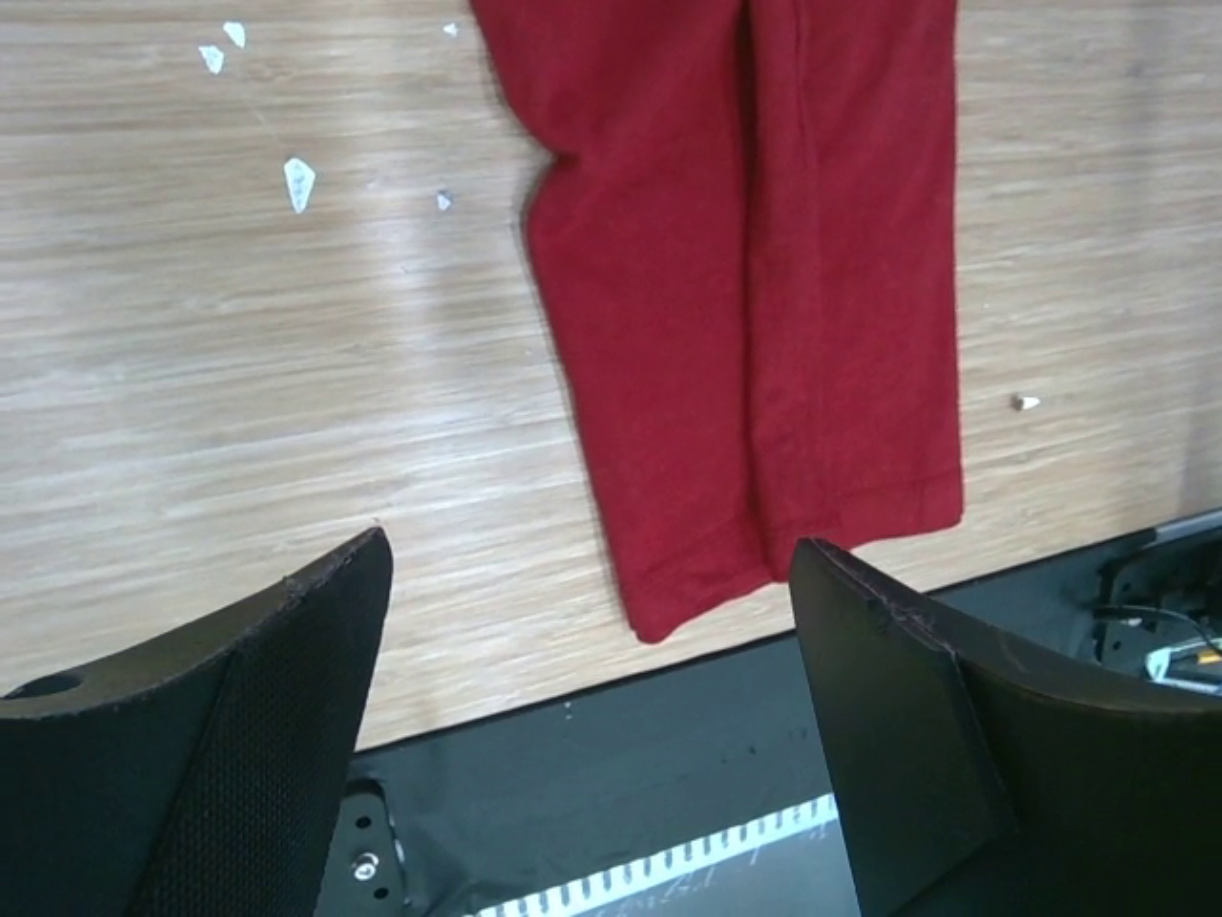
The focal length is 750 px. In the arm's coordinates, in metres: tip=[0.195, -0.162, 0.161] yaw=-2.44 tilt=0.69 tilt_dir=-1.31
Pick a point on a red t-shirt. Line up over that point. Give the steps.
Red t-shirt: pixel (764, 287)
Spot straight below the gripper: (467, 413)
Offset right in the picture ≈ 0.122 m
Offset up in the picture ≈ 0.046 m
Picture right, in the arm's axes = (cos(yaw), sin(yaw)) = (cos(-2.44), sin(-2.44)) = (-0.764, -0.645)
Picture up, in the arm's axes = (-sin(yaw), cos(yaw)) = (0.645, -0.764)
Move = offset right * picture right + offset up * picture up = 0.122 * (-0.764, -0.645) + 0.046 * (0.645, -0.764) = (-0.064, -0.114) m
Goal = tip + move = (0.195, -0.162) + (-0.064, -0.114) = (0.131, -0.276) m
Length of the move = sqrt((-0.064)^2 + (-0.114)^2) = 0.131 m
Lined up before the move (within 0.02 m)? 0.131 >= 0.02, so no
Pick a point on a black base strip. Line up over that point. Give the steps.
Black base strip: pixel (631, 767)
Spot straight below the gripper: (467, 413)
Offset right in the picture ≈ 0.070 m
Offset up in the picture ≈ -0.179 m
Picture right, in the arm's axes = (cos(yaw), sin(yaw)) = (cos(-2.44), sin(-2.44)) = (-0.764, -0.645)
Picture up, in the arm's axes = (-sin(yaw), cos(yaw)) = (0.645, -0.764)
Move = offset right * picture right + offset up * picture up = 0.070 * (-0.764, -0.645) + (-0.179) * (0.645, -0.764) = (-0.169, 0.092) m
Goal = tip + move = (0.195, -0.162) + (-0.169, 0.092) = (0.026, -0.070) m
Length of the move = sqrt((-0.169)^2 + 0.092^2) = 0.192 m
Lined up before the move (within 0.02 m)? 0.192 >= 0.02, so no
